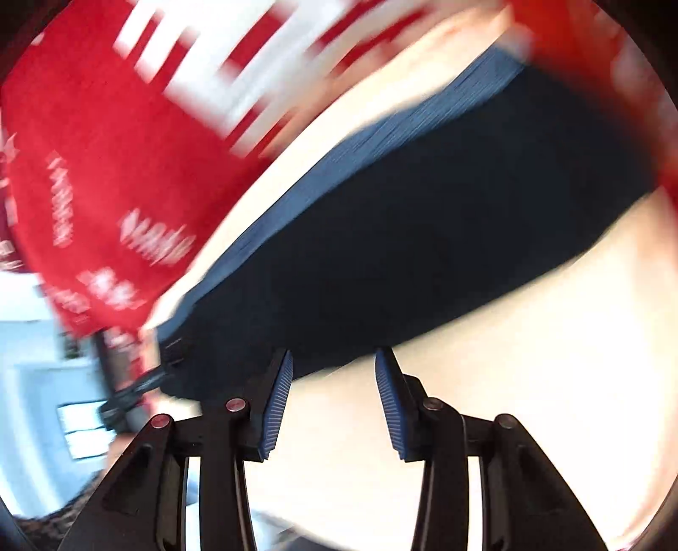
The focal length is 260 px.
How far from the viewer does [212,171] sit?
29.5 centimetres

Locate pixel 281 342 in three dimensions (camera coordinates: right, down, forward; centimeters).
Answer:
(-4.7, 5.1, 23.3)

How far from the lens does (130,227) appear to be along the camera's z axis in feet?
1.182

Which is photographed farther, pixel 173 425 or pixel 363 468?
pixel 363 468

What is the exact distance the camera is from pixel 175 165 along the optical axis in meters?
0.268

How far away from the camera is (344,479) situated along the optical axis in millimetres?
191

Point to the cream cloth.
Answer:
(530, 382)

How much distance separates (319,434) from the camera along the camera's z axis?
0.209 m

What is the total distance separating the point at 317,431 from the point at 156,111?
1.241ft

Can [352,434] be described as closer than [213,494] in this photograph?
No

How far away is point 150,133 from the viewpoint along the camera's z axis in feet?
0.698

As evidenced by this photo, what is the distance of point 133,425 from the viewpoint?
0.256 metres

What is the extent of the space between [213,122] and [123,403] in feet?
1.296

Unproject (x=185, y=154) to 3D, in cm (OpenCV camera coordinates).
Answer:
(-18.6, -16.7, 25.8)

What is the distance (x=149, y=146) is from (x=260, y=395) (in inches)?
12.87

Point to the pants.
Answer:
[424, 237]

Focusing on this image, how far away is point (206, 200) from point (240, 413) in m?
0.356

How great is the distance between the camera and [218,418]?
0.224ft

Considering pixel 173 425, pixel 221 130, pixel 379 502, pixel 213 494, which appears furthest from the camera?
pixel 221 130

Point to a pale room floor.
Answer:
[38, 339]
